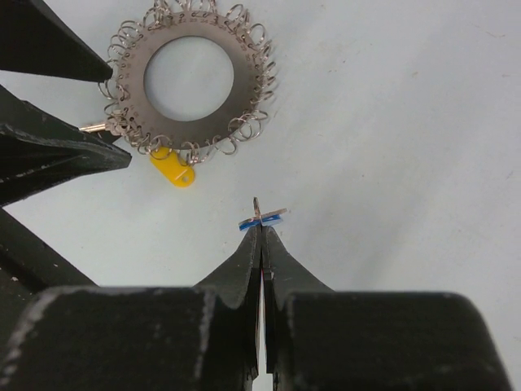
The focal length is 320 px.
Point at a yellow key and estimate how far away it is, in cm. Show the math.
Location: (181, 175)
Edge pixels: (157, 151), (190, 184)
Apparent span = √((190 - 157)² + (184 - 151)²) = 47 px
Physical span ≈ 4.4 cm
Depth = focal length × physical span / apparent span = 320 × 4.4 / 47 = 30.0 cm
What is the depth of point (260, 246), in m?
0.115
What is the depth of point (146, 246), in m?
0.288
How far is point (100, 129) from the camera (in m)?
0.301
